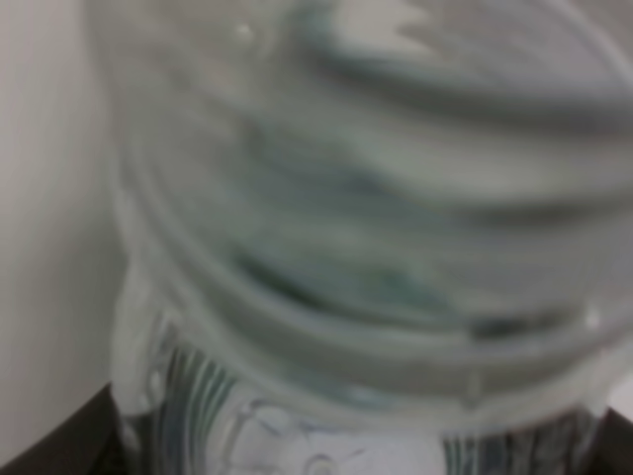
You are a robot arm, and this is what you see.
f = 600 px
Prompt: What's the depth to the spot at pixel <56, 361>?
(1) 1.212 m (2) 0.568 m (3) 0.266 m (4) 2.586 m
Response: 3

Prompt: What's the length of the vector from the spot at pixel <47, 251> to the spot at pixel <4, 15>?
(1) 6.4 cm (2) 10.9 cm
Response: 2

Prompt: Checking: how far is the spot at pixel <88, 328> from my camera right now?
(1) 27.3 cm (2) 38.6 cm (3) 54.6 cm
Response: 1

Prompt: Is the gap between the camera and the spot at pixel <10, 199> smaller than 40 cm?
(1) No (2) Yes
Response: 2

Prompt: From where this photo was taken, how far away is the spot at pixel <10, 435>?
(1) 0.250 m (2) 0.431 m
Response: 1

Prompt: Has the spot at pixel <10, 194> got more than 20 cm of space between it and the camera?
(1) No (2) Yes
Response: 2

